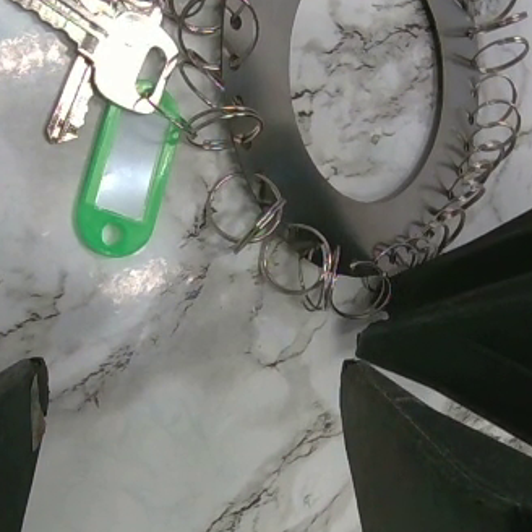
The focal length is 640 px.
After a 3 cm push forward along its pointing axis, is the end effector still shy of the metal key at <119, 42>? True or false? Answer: true
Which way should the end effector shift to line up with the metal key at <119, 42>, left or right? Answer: left
